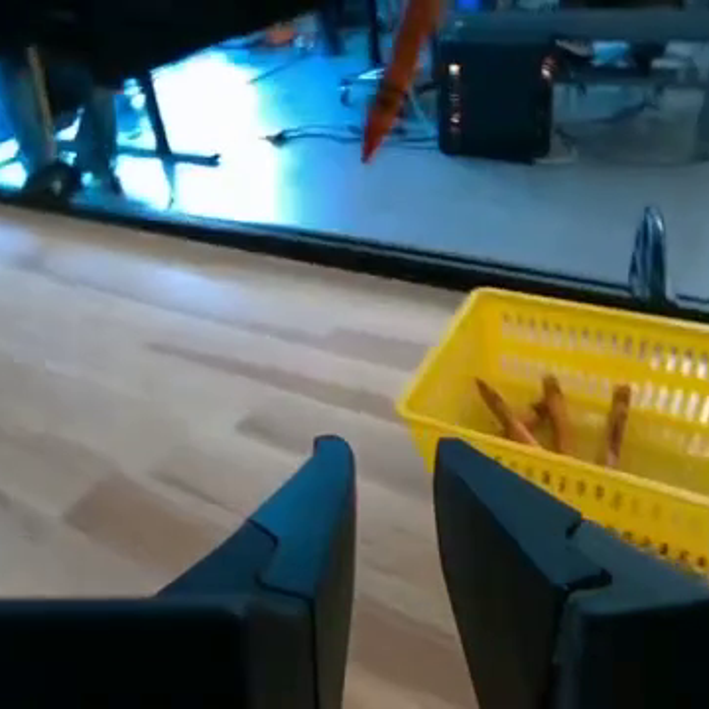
Operator: fingertips to the orange-looking crayon at pixel <404, 58>, forward component along the tool axis only in cm? Roughly is fine. Number only.
Robot: 7
Operator: For alignment with the orange-looking crayon at pixel <404, 58>, how should the TCP move sideways and vertically in the tool frame in cm? Roughly is fine. Number only. Use signs: + is right and down.
Robot: +0, -7
